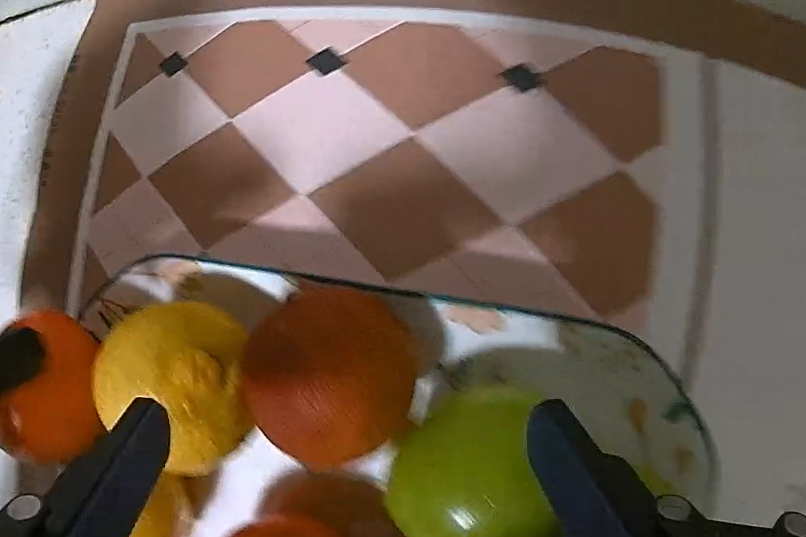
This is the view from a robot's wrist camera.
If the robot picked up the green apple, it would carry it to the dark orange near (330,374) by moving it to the left in the frame.
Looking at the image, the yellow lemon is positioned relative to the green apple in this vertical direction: up.
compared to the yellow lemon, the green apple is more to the right in this shot.
